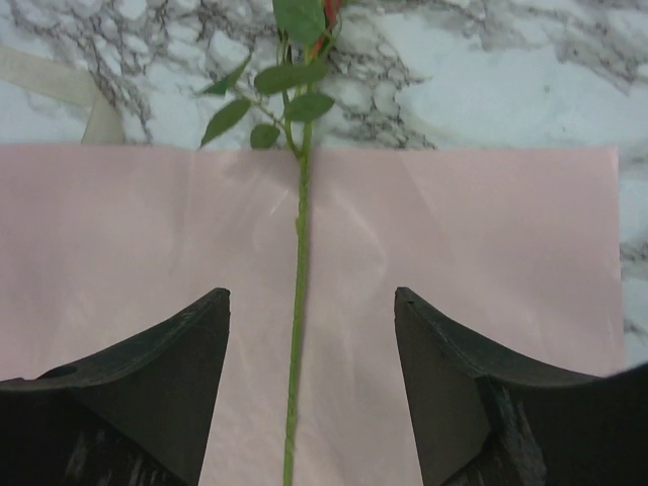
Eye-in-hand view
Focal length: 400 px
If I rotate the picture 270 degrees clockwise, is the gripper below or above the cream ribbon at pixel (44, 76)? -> Above
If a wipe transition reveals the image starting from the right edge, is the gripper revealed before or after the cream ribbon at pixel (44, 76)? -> Before
